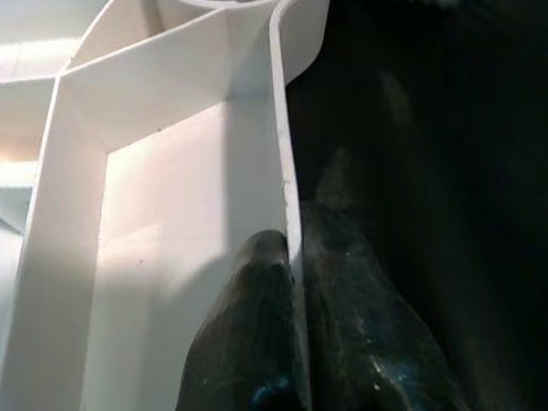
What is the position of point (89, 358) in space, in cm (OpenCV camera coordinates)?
(-4.9, 4.0, 12.0)

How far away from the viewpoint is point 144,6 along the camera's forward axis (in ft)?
0.56

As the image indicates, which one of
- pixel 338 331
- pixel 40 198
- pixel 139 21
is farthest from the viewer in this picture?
pixel 139 21

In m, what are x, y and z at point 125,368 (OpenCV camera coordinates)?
(-0.038, 0.042, 0.118)

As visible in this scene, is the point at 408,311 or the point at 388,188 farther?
the point at 388,188

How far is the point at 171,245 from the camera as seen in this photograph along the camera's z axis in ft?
0.44

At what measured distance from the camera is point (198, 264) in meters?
0.13

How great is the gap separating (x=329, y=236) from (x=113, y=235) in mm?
86

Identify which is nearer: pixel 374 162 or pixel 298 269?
pixel 298 269

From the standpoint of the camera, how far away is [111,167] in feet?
0.51

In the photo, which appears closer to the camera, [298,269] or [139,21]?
[298,269]

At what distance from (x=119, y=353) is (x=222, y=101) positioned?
8.9 cm

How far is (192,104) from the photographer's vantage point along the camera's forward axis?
0.16 metres

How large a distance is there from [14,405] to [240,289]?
0.06 m

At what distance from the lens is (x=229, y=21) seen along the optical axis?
0.14 metres

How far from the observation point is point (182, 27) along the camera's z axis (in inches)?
5.47

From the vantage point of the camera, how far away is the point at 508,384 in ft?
0.35

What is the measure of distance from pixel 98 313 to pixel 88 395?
21mm

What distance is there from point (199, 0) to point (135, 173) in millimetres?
59

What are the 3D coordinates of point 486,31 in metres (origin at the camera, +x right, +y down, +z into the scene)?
(0.077, -0.064, 0.170)

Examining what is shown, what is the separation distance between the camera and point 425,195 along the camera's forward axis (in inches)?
5.30

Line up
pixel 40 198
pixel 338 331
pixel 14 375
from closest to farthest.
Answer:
pixel 338 331, pixel 14 375, pixel 40 198
